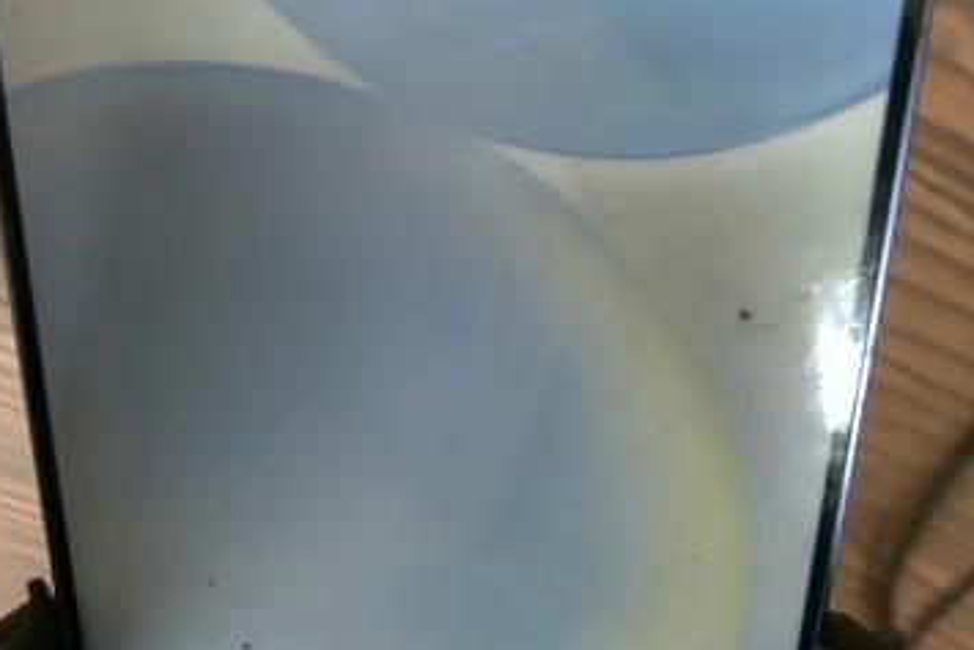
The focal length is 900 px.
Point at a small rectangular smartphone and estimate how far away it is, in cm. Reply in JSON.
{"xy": [454, 111], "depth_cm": 7.1}
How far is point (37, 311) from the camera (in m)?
0.077
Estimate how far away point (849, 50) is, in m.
0.069
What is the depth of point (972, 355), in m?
0.213
